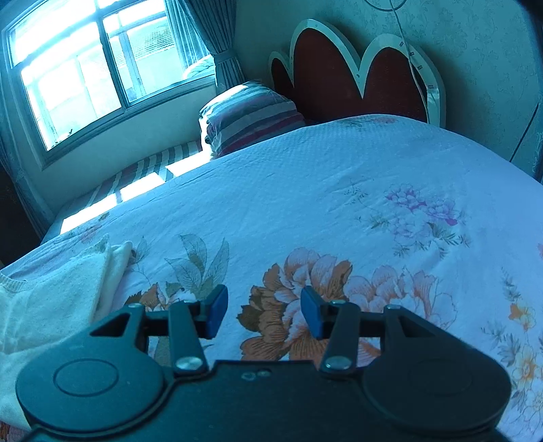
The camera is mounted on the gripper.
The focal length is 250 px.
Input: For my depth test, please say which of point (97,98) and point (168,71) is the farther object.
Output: The farther one is point (168,71).
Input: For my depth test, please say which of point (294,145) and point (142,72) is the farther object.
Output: The farther one is point (142,72).
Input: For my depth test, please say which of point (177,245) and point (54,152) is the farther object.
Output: The farther one is point (54,152).
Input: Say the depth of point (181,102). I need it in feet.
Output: 5.3 feet, roughly.
